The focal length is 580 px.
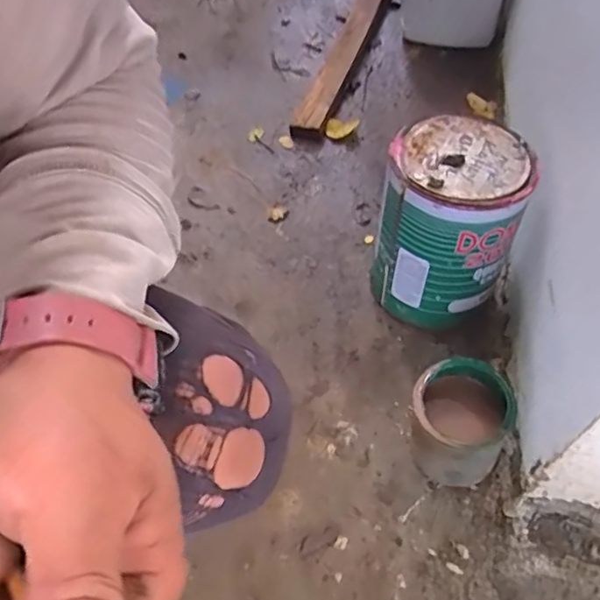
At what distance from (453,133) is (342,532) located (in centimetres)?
44.7

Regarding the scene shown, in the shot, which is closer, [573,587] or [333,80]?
[573,587]

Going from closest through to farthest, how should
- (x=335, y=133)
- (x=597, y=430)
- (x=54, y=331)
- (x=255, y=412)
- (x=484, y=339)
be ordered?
(x=54, y=331), (x=255, y=412), (x=597, y=430), (x=484, y=339), (x=335, y=133)

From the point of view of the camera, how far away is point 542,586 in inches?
21.27

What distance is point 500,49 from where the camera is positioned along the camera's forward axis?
3.396 ft

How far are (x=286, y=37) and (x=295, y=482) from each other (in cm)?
82.7

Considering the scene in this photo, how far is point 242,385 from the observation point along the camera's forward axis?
0.293 m

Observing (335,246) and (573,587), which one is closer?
(573,587)

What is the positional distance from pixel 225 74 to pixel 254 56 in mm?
70

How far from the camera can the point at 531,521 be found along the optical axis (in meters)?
0.574

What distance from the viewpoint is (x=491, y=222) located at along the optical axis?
0.599 m

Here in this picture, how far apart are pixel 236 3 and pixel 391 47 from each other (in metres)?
0.292

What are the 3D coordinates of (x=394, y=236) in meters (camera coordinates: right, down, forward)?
(0.109, -0.072, 0.669)

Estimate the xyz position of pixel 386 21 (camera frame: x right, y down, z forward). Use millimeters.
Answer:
(159, -504, 1088)

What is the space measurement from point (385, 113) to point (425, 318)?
1.348 feet

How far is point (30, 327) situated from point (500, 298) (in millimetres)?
666

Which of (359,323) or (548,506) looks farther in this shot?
(359,323)

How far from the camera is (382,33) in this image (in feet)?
3.521

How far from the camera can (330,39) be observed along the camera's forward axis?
1.051 metres

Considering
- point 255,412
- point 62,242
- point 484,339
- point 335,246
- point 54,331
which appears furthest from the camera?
point 335,246

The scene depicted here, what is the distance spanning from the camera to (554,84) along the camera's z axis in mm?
1032

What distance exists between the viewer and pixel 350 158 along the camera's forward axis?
93.5 centimetres

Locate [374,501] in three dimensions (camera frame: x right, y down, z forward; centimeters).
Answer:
(8.0, 21.6, 61.1)
